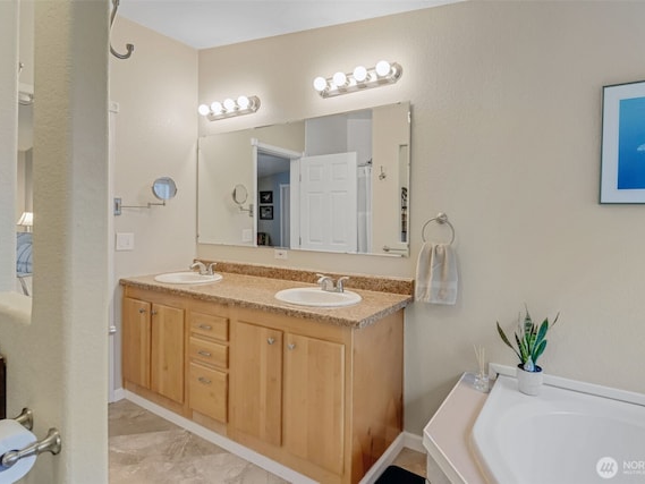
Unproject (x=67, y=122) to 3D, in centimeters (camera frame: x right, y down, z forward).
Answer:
(-41, -19, 64)

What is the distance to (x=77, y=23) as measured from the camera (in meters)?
0.64

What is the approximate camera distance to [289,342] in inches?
74.5

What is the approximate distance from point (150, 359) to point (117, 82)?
1.86 meters

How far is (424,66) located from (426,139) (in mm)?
417

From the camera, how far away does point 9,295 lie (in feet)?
2.98

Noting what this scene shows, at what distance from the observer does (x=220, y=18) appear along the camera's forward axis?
2.54 m

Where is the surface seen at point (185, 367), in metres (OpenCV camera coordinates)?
(-0.83, 0.77, 2.38)

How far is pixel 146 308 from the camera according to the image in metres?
2.59

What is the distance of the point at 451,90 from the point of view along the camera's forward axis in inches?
81.7

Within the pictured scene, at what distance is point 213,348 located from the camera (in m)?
2.21

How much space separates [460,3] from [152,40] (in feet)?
6.85

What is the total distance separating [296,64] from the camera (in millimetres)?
2656

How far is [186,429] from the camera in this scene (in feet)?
7.91

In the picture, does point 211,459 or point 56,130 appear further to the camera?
point 211,459

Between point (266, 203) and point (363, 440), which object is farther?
point (266, 203)

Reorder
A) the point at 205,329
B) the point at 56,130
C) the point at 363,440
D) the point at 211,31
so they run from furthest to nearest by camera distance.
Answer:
the point at 211,31
the point at 205,329
the point at 363,440
the point at 56,130

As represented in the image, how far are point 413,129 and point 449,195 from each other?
44 centimetres

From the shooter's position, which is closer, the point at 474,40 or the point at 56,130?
the point at 56,130

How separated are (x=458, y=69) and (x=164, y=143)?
2.12 m

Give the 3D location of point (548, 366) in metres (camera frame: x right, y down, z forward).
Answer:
(1.10, 0.61, 1.84)

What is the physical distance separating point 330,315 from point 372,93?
4.60 ft

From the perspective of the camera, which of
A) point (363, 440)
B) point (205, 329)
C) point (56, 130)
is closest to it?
point (56, 130)
